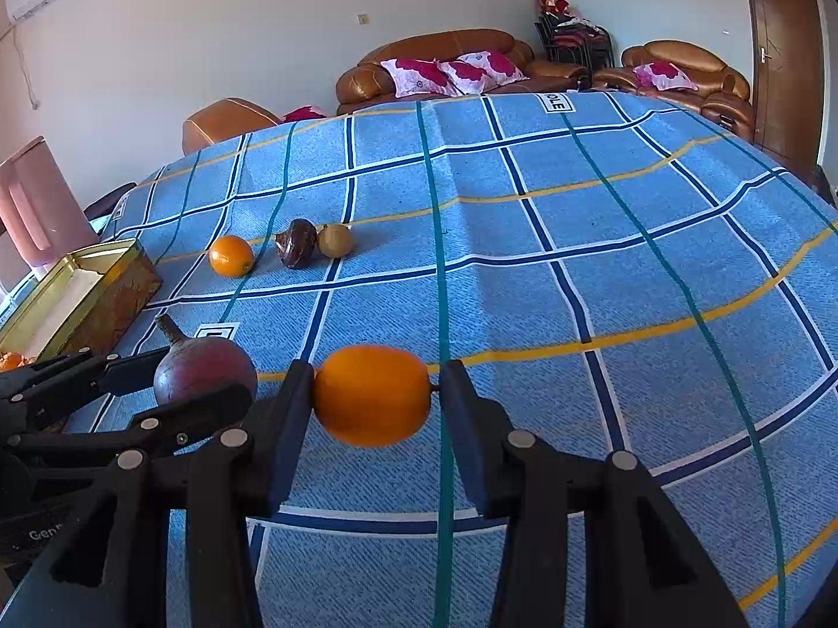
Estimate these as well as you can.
If this photo were flipped left to right, would the orange at column 371, row 392 appear to the left or right of the dark fruit at column 198, row 365?
Answer: Left
Put a dot at the midpoint of the dark fruit at column 198, row 365 and the orange at column 371, row 392: is the orange at column 371, row 392 to the dot's left or right?
Answer: Right
